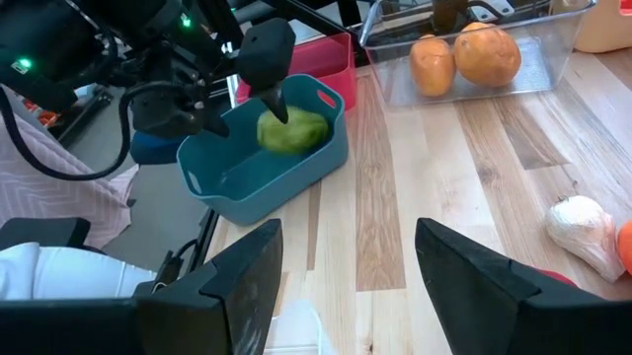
so is the teal basket near (242, 177) left of the tool tip or what
A. No
B. Yes
Answer: B
For the TCP to reach the orange pumpkin near (488, 58), what translation is needed in the TCP frame?
A. right: 0.187m, up: 0.058m and forward: 0.305m
B. left: 0.187m, down: 0.058m and forward: 0.305m
C. right: 0.187m, down: 0.058m and forward: 0.305m
D. left: 0.187m, up: 0.058m and forward: 0.305m
Answer: A
In gripper-forward terms, how far away is the teal basket near (242, 177) from the tips?
A. 0.551m
B. 0.337m
Answer: B
